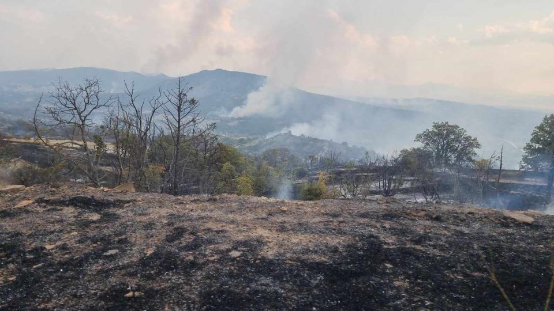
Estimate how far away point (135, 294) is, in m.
4.383
